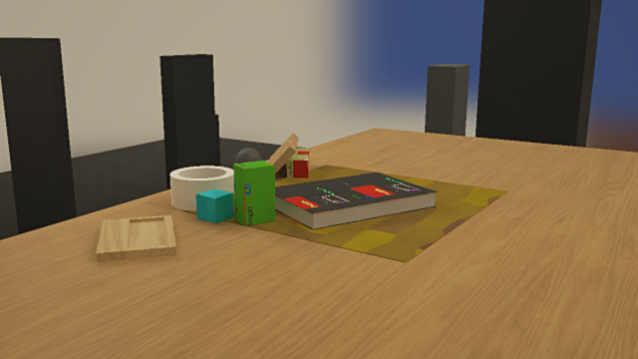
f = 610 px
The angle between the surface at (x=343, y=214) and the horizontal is 89 deg.
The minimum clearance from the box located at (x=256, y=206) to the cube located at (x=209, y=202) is 8 mm.
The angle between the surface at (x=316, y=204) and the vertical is 90 deg.
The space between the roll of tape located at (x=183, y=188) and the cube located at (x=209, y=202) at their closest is 16 mm.
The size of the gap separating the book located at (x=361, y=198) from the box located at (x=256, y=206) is 25 mm.
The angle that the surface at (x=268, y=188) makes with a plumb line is 0 deg.
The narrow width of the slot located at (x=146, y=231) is 47 mm.
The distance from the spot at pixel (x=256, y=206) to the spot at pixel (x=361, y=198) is 160 mm.
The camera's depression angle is 14 deg.
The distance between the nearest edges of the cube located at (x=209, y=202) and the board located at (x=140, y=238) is 37 mm.
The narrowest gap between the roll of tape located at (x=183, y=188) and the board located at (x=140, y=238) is 59 mm.
